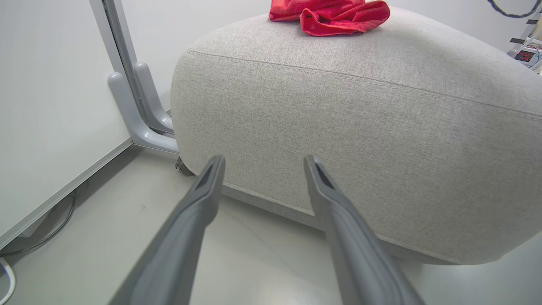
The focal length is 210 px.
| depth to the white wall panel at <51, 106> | 0.35 m |
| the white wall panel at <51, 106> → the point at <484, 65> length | 0.64 m |
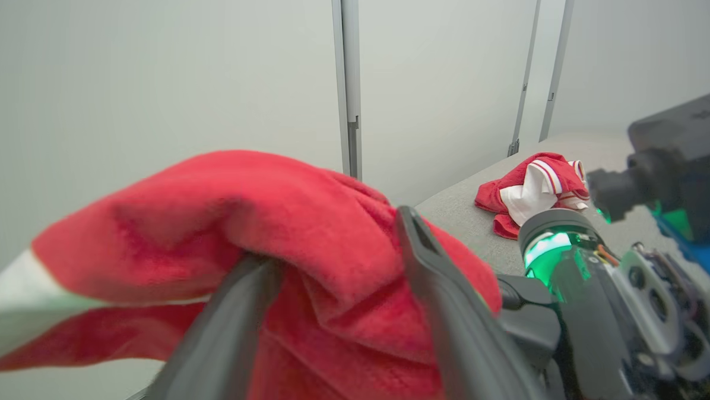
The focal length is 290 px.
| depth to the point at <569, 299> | 0.11 m |
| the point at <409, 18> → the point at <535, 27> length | 0.82 m |
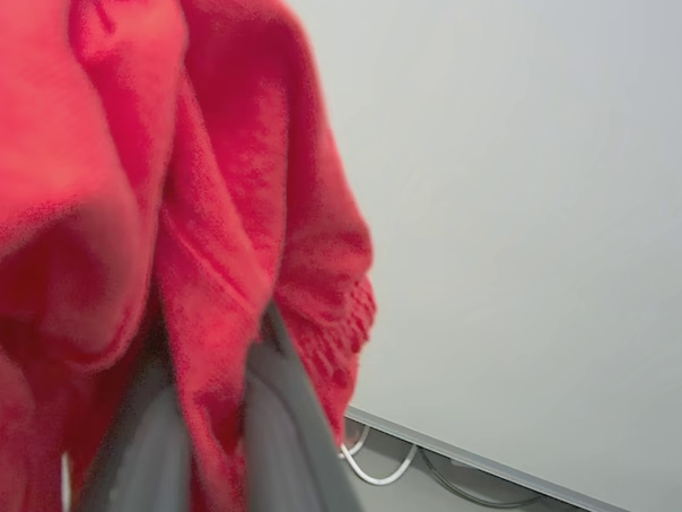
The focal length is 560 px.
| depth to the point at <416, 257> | 0.60 m |
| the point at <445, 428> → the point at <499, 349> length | 0.13 m |
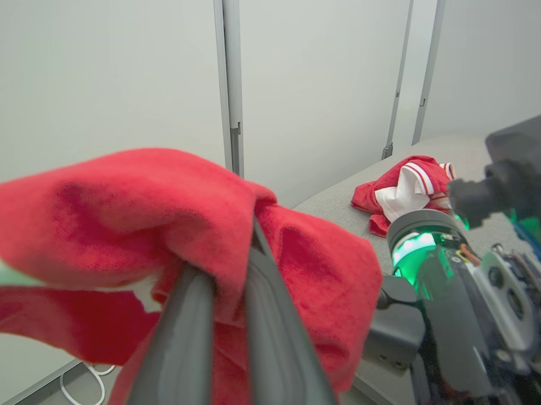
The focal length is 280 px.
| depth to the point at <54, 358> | 0.53 m |
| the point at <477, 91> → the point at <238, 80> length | 1.02 m |
